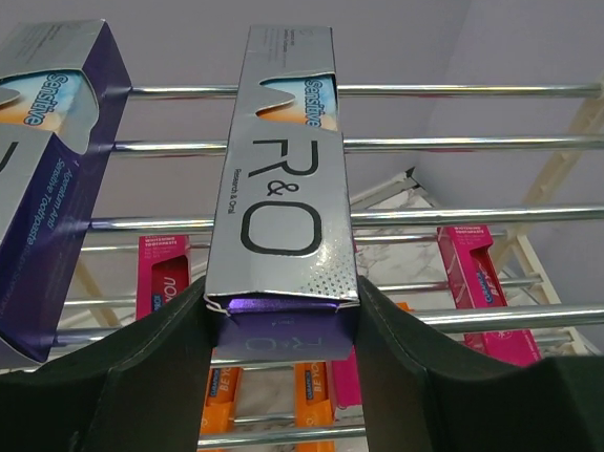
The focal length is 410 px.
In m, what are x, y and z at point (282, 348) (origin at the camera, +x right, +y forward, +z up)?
(-0.006, 0.132, -0.040)

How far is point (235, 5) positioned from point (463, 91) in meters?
0.235

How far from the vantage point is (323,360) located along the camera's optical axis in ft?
0.454

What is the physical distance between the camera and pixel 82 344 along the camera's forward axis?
0.506 ft

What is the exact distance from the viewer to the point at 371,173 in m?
0.720

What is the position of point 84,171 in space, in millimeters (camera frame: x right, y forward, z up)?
(-99, 188, 25)

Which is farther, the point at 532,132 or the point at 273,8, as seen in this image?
the point at 532,132

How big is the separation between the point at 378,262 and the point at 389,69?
0.902ft

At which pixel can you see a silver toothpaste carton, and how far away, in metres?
(280,175), 0.148 metres

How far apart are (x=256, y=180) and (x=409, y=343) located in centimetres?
8.3

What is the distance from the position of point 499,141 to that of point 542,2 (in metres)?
0.355

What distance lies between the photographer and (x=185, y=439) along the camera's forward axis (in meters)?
0.096

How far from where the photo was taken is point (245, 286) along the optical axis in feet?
0.383

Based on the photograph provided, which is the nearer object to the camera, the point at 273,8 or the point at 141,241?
the point at 141,241

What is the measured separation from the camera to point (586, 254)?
55.4cm

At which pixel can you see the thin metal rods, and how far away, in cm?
(491, 89), 28.1 cm

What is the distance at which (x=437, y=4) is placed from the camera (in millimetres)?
527

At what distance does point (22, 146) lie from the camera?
0.159 m

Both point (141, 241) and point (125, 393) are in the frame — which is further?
point (141, 241)
